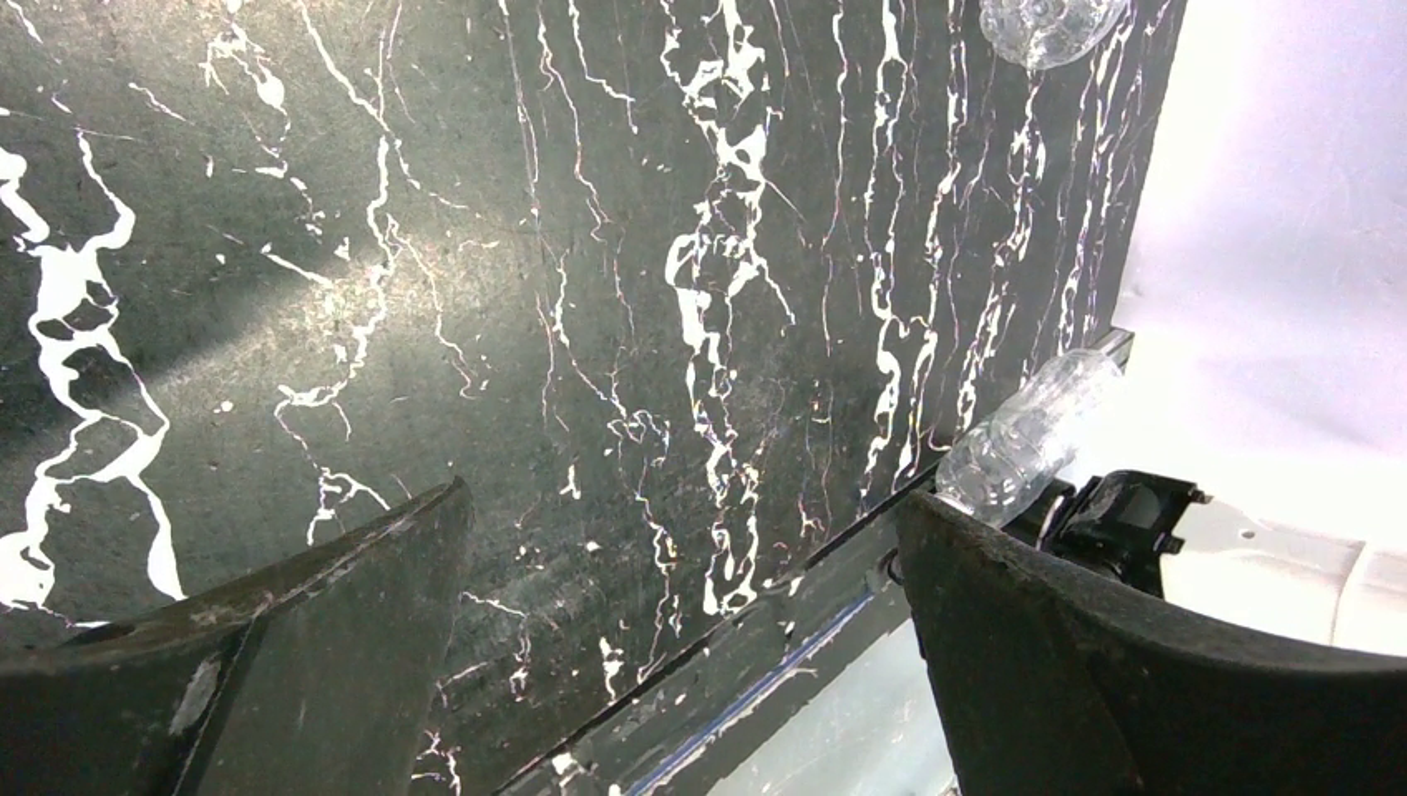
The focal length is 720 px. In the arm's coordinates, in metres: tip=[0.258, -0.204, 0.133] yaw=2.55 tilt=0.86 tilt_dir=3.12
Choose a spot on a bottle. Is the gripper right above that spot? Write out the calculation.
Bottle: pixel (999, 468)
Where the gripper would land: (431, 348)
Gap right in the image ≈ 0.374 m
Gap up in the image ≈ -0.182 m
Image right, in the arm's axes = (cos(yaw), sin(yaw)) = (cos(2.55), sin(2.55)) = (-0.830, 0.558)
Image up, in the arm's axes = (-sin(yaw), cos(yaw)) = (-0.558, -0.830)
Move = gap right · image right + gap up · image up = 0.374 · (-0.830, 0.558) + (-0.182) · (-0.558, -0.830) = (-0.209, 0.360) m
New position = tip + move = (0.258, -0.204) + (-0.209, 0.360) = (0.049, 0.156) m
Length of the move = √((-0.209)² + 0.360²) = 0.416 m
Lined up (within 0.02 m)? 0.416 ≥ 0.02, so no
